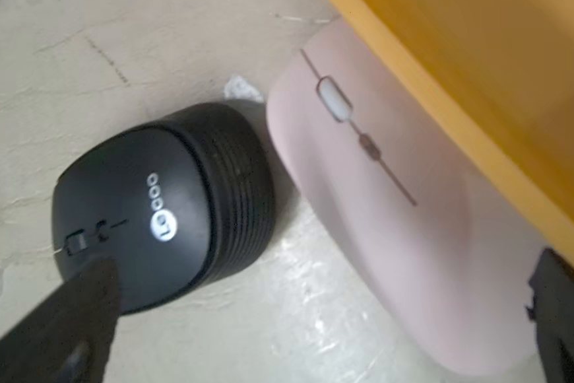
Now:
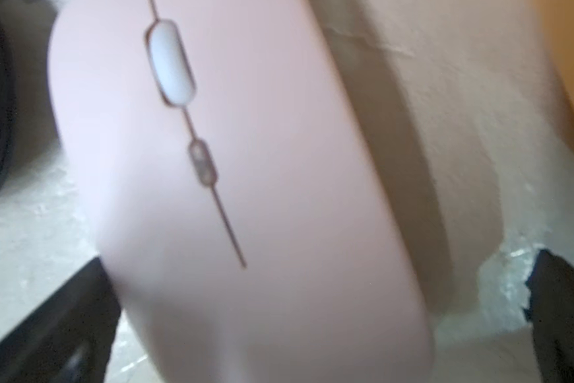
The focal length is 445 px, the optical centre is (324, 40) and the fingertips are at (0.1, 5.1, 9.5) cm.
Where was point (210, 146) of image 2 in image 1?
[370, 135]
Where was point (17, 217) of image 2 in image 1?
[287, 248]
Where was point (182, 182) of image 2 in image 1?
[361, 163]
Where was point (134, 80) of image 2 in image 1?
[317, 116]
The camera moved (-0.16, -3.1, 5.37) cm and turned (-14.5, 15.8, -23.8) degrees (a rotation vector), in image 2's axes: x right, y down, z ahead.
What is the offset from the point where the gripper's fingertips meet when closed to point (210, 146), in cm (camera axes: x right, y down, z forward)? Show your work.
Same point in image 1: (370, 135)
Lens distortion: small
Corrected for the turn = (370, 135) rotated by (14.5, -15.8, 23.8) degrees = (230, 9)
Disparity in y = 9 - 146 = -137 px
Pixels from centre = 9 - 40 = -31 px
Depth = (focal length * move down - pixels from centre * move ahead) / disparity = (445 * (-3.1) - (-31) * 5.37) / (-137) = (-1379.5 - (-166.47)) / (-137) = -1213.03 / (-137) = 8.9 cm
Right of the camera ≈ -2.3 cm
Down from the camera ≈ 1.9 cm
Offset = (right, down, depth) - fingertips = (-2.3, 1.9, 8.9) - (0.1, 5.1, 9.5) = (-2.4, -3.2, -0.6) cm
If I closed now, would that point be between the fingertips? no
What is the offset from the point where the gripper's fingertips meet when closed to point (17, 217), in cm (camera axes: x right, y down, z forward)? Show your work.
Same point in image 1: (287, 248)
Lens distortion: small
Corrected for the turn = (287, 248) rotated by (14.5, -15.8, 23.8) degrees = (107, 79)
Disparity in y = 79 - 217 = -138 px
Pixels from centre = 79 - 40 = 39 px
Depth = (focal length * move down - pixels from centre * move ahead) / disparity = (445 * (-3.1) - 39 * 5.37) / (-138) = (-1379.5 - 209.43) / (-138) = -1588.93 / (-138) = 11.5 cm
Right of the camera ≈ -8.0 cm
Down from the camera ≈ 4.3 cm
Offset = (right, down, depth) - fingertips = (-8.0, 4.3, 11.5) - (0.1, 5.1, 9.5) = (-8.1, -0.8, 2.0) cm
If I closed now, would that point be between the fingertips? no
